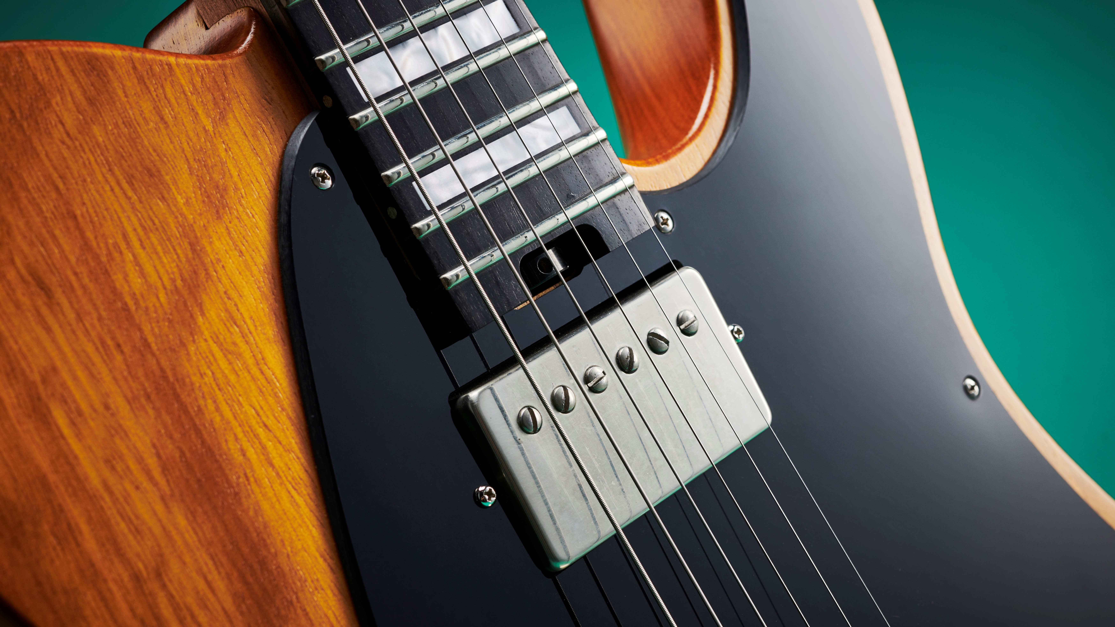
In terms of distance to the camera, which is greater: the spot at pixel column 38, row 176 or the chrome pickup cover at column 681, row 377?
chrome pickup cover at column 681, row 377
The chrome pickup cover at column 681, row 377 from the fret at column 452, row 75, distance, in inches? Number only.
3.6
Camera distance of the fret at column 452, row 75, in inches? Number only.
8.2
